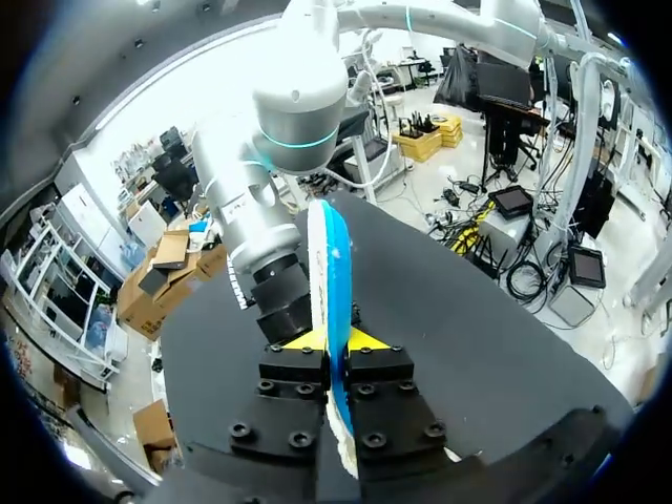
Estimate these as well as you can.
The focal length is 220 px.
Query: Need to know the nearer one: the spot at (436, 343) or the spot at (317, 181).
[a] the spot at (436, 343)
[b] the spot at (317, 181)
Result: a
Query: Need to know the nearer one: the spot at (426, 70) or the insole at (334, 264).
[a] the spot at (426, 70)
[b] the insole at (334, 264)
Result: b
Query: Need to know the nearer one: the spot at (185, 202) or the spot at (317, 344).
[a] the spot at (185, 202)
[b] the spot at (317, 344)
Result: b
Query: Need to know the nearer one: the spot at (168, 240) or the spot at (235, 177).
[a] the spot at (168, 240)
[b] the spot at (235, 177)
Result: b
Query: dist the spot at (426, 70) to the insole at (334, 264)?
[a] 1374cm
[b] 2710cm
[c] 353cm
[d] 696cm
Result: d
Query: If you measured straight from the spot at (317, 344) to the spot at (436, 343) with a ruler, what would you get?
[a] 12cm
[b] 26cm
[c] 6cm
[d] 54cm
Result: b
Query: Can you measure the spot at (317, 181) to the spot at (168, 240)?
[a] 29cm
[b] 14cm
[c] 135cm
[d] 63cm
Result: c
